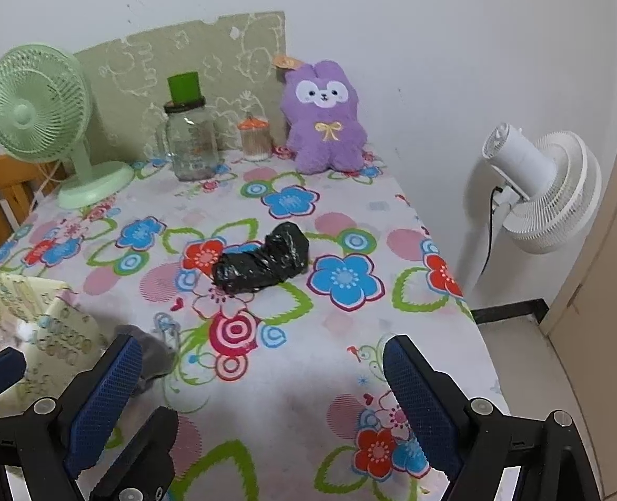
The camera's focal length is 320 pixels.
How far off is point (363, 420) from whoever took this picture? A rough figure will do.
~22 cm

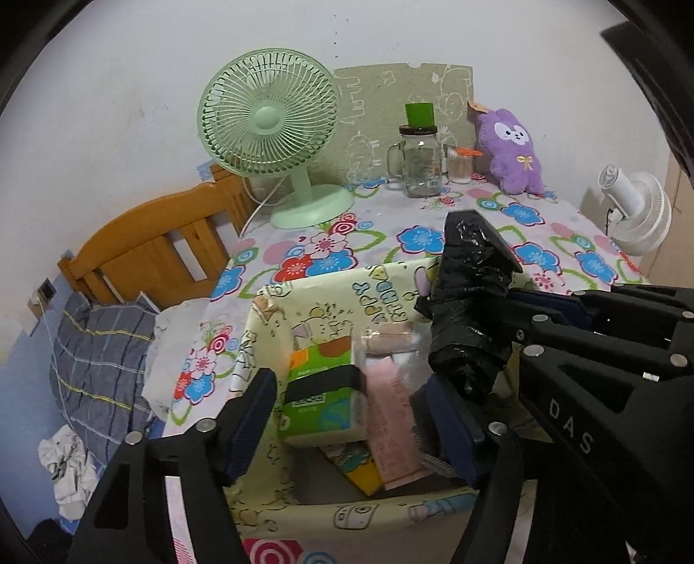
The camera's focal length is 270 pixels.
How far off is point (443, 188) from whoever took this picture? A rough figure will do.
~49 cm

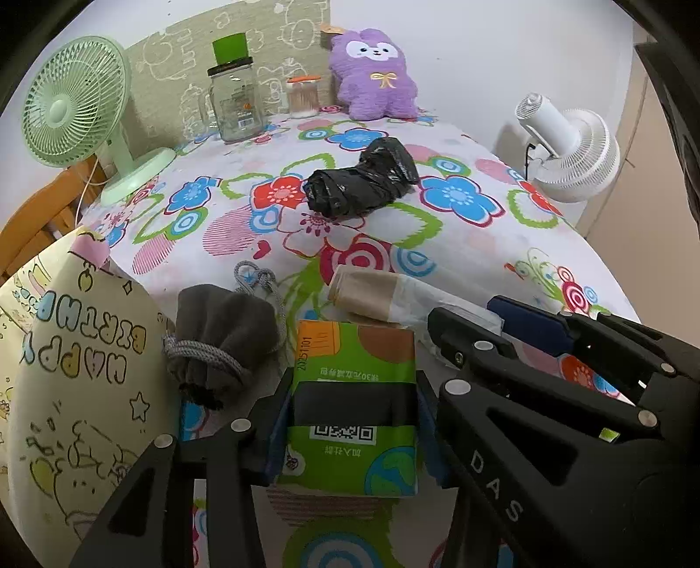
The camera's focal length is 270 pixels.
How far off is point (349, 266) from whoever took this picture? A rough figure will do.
~14 cm

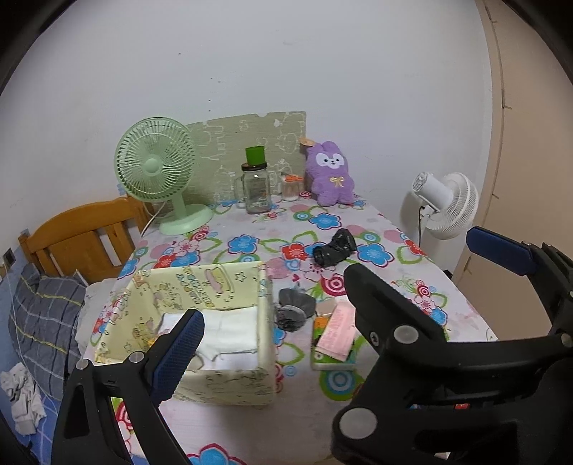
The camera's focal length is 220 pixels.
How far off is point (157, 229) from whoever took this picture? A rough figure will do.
~58 cm

